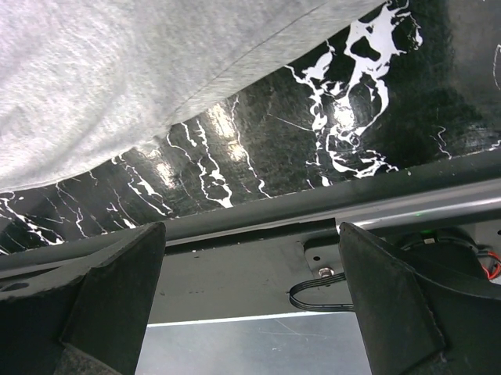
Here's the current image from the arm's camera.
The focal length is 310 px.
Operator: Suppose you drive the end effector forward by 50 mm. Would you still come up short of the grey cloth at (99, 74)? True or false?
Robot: true
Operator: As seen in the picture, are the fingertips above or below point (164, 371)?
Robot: In the picture, the fingertips are above point (164, 371).
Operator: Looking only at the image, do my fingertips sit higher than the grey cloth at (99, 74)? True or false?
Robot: False.
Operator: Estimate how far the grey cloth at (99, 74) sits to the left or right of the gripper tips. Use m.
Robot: 0.100 m left to line up with the grey cloth at (99, 74).
